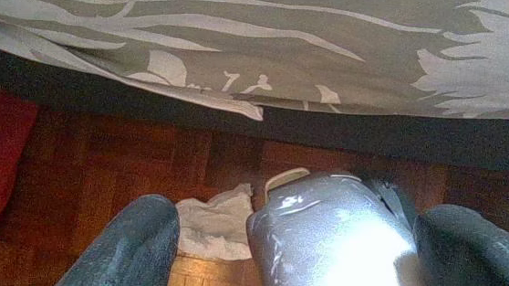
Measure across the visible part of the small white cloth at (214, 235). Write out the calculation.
Real size ≈ 8.6 cm
Edges: (213, 198), (216, 258)
Size in pixels = √((216 − 213)² + (258 − 198)²) = 60 px
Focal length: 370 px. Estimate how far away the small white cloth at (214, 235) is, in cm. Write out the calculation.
Distance from the camera = focal length × real size ÷ size in pixels = 370 × 8.6 ÷ 60 = 53.0 cm
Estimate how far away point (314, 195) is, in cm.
15.0
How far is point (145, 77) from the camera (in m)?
0.275
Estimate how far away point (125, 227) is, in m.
0.075
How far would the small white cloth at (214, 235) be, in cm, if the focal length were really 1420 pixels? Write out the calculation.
Distance from the camera = focal length × real size ÷ size in pixels = 1420 × 8.6 ÷ 60 = 203.5 cm
